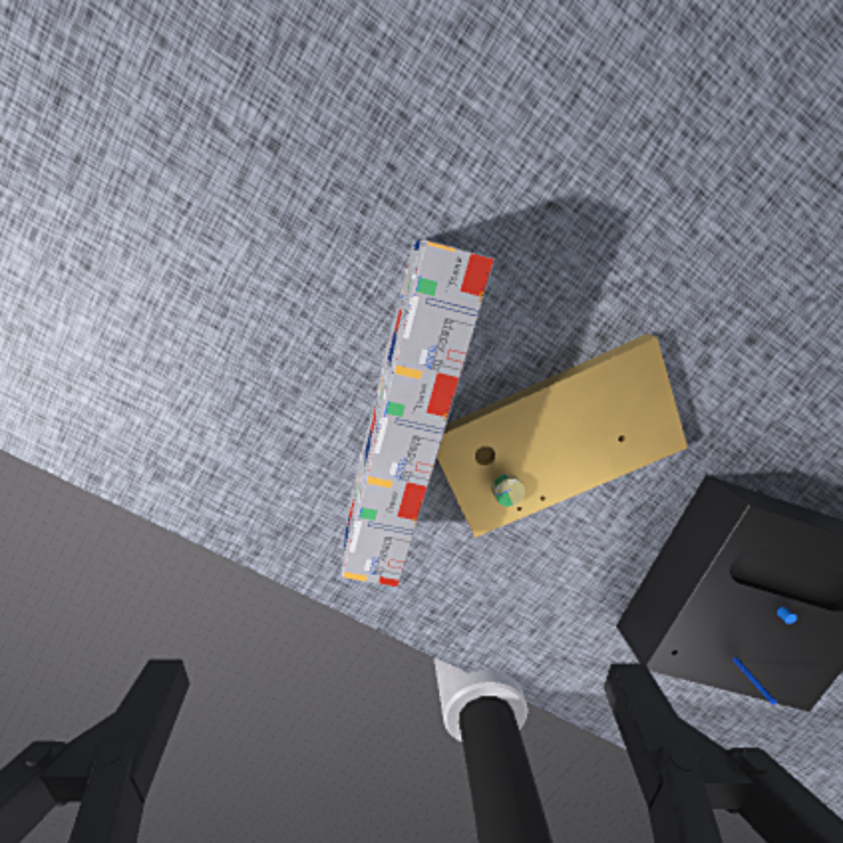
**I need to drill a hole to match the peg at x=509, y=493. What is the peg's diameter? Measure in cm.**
About 2.6 centimeters.

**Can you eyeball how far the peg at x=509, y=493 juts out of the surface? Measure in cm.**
About 1.2 centimeters.

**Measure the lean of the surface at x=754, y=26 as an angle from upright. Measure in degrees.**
About 90°.

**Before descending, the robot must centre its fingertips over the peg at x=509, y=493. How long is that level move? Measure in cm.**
About 14.7 centimeters.

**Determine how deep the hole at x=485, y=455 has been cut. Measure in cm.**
About 1.2 centimeters.

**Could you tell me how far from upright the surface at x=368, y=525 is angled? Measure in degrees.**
About 89°.

